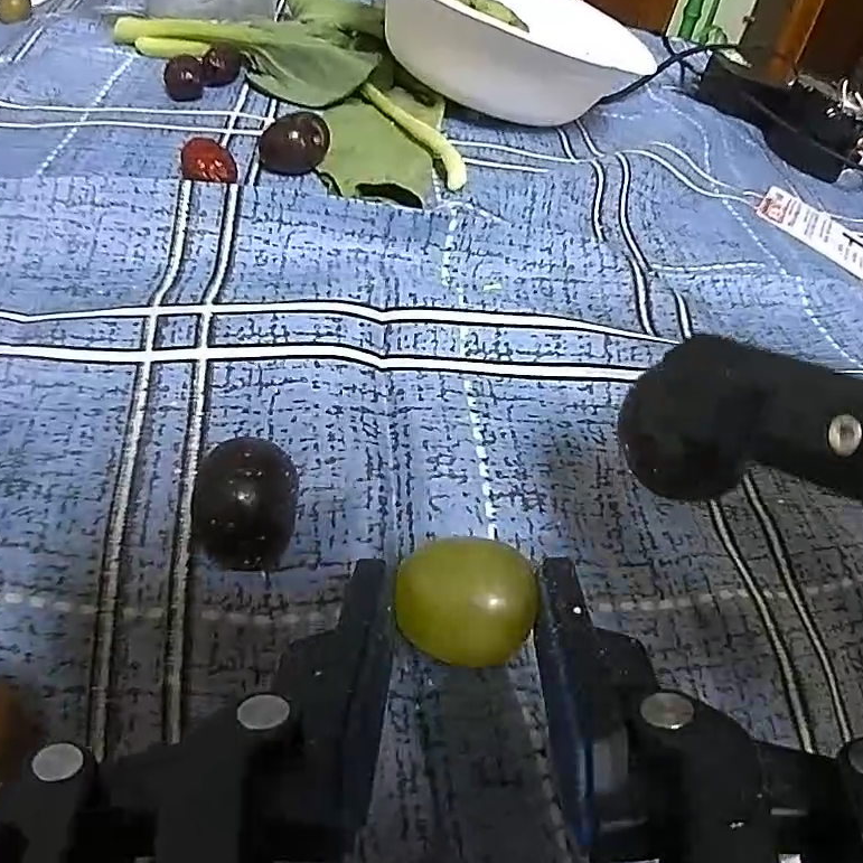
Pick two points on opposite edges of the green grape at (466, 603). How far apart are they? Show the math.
Real span ≈ 2.3 cm
Opposite edges: (466, 537), (466, 667)
Apparent span = 667 − 537 = 130 px
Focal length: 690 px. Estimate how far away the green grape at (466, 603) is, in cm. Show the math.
Distance = focal length × real span / apparent span = 690 × 2.3 / 130 = 12.2 cm
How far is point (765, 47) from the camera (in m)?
1.03
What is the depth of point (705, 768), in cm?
6.7
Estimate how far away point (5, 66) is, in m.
0.27
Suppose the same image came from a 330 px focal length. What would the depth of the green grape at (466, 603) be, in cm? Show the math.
Distance = focal length × real span / apparent span = 330 × 2.3 / 130 = 5.8 cm
